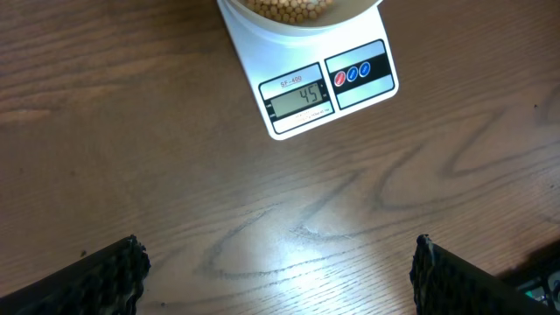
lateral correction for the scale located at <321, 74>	Right.
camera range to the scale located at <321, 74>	11.5 inches.
